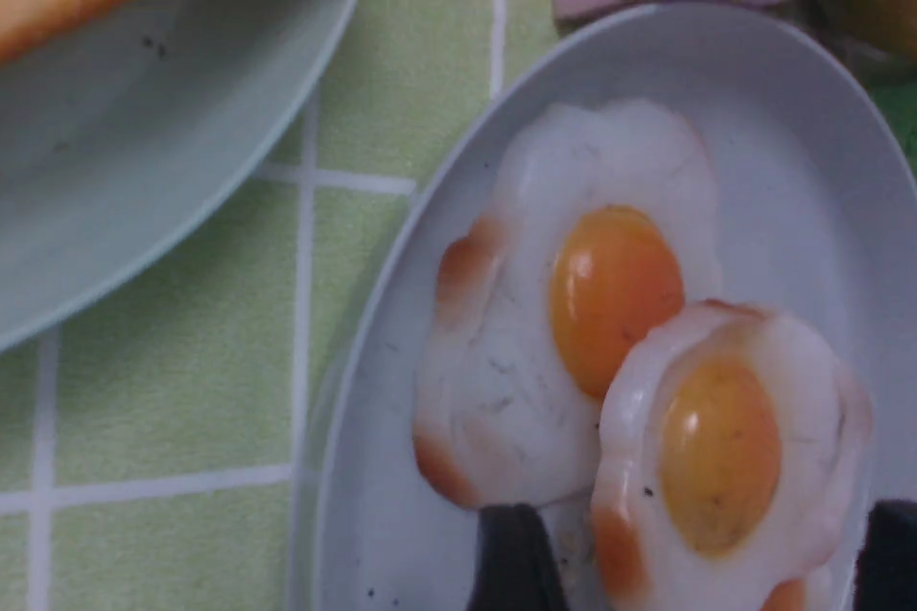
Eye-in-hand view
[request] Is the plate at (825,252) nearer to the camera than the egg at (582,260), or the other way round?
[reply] egg
